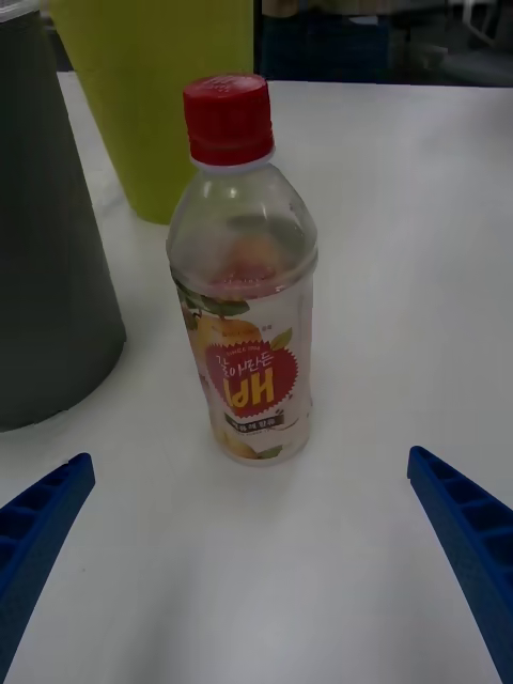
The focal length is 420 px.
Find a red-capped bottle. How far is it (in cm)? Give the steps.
Position in the image: (243, 278)
Endpoints: (170, 270), (314, 270)
Span in pixels = 314 - 170 = 144 px
Physical span ~ 6.3 cm
Distance from the camera = focal length * physical span / span in pixels = 420 * 6.3 / 144 = 18.4 cm
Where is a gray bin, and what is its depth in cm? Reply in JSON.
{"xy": [48, 245], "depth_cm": 23.5}
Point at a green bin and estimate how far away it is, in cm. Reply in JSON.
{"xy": [160, 96], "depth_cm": 37.7}
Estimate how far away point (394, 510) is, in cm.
24.3
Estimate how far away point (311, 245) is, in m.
0.180
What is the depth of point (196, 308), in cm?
18.6
